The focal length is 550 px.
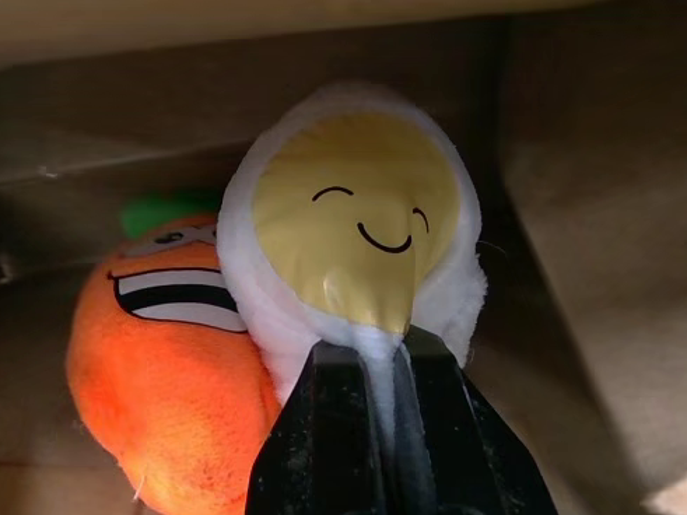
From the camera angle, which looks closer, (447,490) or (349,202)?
(447,490)

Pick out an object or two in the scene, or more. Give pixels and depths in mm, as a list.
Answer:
- egg toy [360, 223]: 97 mm
- carrot toy [167, 370]: 118 mm

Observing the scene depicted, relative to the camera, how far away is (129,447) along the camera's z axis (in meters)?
0.116

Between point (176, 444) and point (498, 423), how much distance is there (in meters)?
0.071

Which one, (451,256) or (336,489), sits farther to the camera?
(451,256)

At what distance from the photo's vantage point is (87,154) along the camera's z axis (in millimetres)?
176

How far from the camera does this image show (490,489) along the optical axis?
0.063 metres

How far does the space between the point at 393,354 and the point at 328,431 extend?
0.019 meters

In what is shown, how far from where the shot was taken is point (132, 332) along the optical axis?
0.125 meters

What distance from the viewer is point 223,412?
0.375 ft

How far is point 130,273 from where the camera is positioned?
140 millimetres

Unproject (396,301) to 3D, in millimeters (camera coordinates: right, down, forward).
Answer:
(8, 7, 88)

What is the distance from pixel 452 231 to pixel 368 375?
4.3 cm

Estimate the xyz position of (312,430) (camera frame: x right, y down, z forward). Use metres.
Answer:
(-0.004, 0.022, 0.068)

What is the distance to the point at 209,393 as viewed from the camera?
0.379 feet

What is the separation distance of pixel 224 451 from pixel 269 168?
5.9 cm

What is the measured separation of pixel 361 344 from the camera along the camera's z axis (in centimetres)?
8.2
